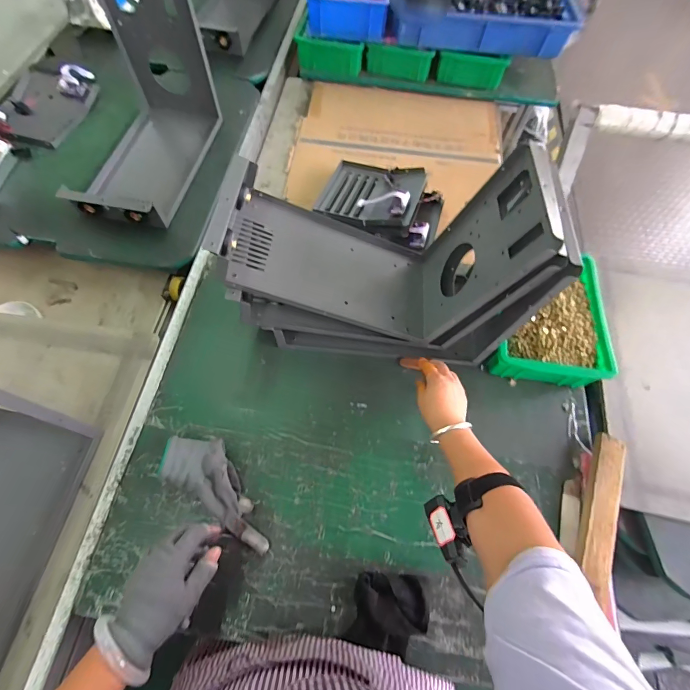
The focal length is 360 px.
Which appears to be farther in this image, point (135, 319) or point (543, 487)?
point (135, 319)

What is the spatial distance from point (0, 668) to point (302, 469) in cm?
41.7

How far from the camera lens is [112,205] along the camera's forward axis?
67.8cm

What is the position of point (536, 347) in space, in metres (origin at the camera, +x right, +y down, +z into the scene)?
(0.302, 0.004, 0.570)

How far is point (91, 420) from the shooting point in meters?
0.559

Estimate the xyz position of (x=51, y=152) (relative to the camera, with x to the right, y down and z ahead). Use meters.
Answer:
(-0.637, -0.419, 0.786)

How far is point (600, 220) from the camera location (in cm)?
184.9

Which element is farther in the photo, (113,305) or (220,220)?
(113,305)

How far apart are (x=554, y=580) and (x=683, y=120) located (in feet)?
3.193

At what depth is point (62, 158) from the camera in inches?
30.76

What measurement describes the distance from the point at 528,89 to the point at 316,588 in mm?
1231

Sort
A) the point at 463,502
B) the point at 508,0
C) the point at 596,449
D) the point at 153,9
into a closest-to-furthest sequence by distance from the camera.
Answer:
the point at 463,502 → the point at 596,449 → the point at 153,9 → the point at 508,0

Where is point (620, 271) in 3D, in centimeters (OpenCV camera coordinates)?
(65.2, -17.3, 85.6)

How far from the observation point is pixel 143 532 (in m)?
0.490

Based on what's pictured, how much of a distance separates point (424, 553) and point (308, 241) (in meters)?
0.494

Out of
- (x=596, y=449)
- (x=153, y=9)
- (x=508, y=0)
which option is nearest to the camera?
(x=596, y=449)

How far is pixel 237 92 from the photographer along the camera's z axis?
2.994 ft

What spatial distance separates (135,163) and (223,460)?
0.712 meters

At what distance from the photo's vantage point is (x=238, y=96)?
2.969 ft

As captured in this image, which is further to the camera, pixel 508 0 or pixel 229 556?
pixel 508 0

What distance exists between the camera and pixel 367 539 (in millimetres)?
502

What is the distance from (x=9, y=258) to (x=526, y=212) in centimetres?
93.6

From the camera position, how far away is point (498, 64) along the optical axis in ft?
2.995
